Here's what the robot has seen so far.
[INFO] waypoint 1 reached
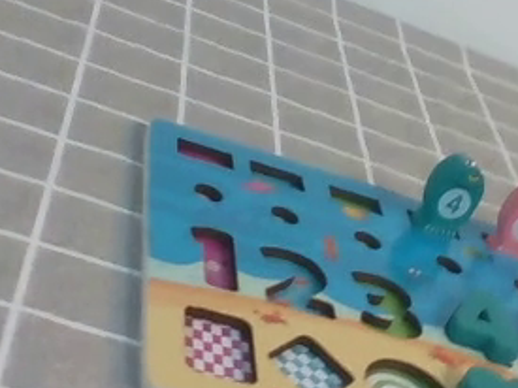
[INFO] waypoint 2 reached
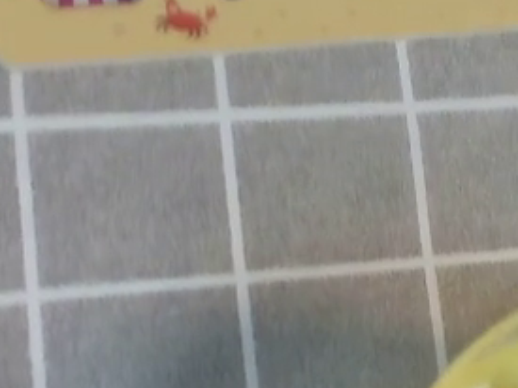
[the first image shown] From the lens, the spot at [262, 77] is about 23.4 inches away.
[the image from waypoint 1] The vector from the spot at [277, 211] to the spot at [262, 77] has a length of 5.6 inches.
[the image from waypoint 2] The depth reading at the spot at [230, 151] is 10.9 inches.
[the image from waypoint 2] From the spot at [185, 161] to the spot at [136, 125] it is 0.6 inches.
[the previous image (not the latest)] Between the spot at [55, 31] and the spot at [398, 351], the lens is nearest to the spot at [398, 351].
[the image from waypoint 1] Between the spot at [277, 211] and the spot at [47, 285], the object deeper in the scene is the spot at [277, 211].
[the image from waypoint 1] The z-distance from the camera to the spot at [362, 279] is 17.7 inches.
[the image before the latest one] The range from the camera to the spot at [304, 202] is 19.1 inches.
